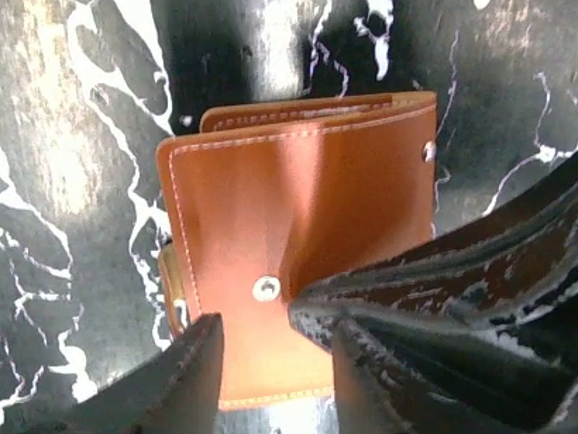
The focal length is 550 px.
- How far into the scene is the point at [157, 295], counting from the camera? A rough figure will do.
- Approximately 18 cm
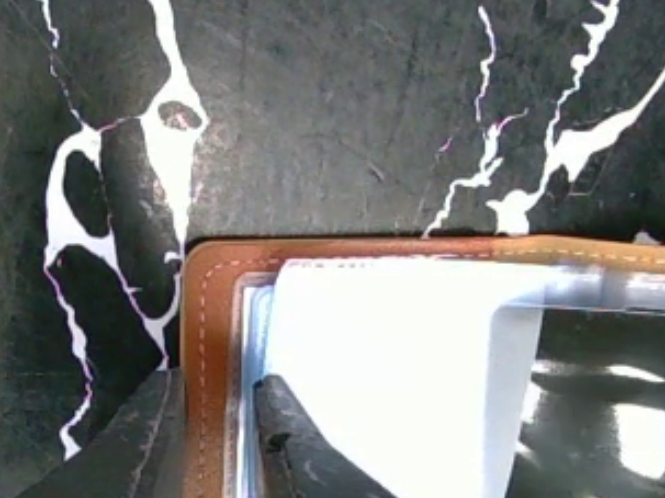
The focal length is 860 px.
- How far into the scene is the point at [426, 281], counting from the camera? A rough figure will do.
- Approximately 16 cm
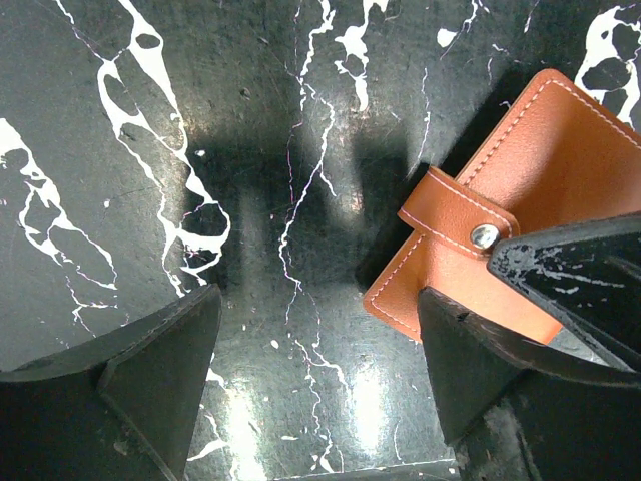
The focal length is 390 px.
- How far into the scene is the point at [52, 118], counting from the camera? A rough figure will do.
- Approximately 13 cm
